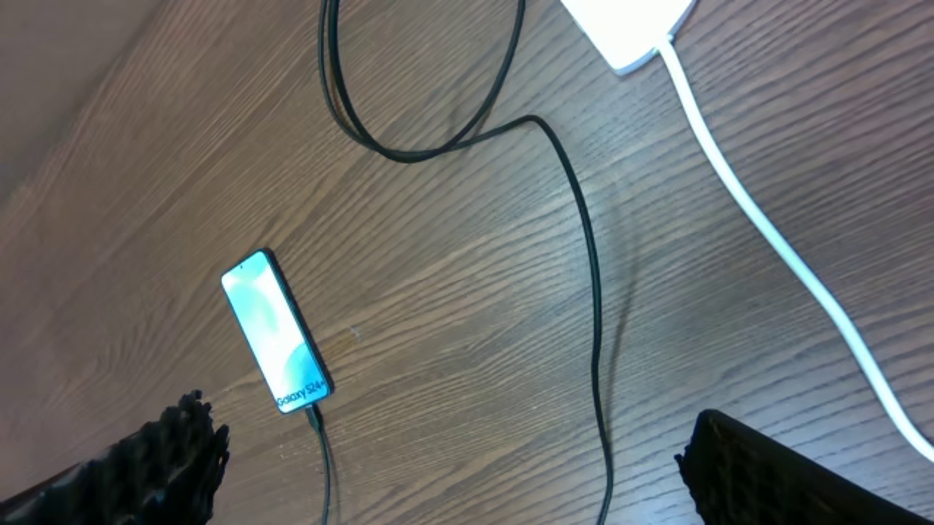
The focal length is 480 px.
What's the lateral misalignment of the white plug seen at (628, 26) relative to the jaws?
right: 4.0 inches

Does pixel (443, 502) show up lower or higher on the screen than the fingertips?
lower

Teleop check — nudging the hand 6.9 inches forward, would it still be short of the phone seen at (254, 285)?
yep

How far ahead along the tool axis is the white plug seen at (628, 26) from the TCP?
10.1 inches

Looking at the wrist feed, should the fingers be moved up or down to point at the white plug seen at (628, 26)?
up

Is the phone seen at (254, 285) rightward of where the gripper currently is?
nope

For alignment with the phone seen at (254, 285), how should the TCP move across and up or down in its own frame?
left: 8.2 inches, then down: 5.7 inches

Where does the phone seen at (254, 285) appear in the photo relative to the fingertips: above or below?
above

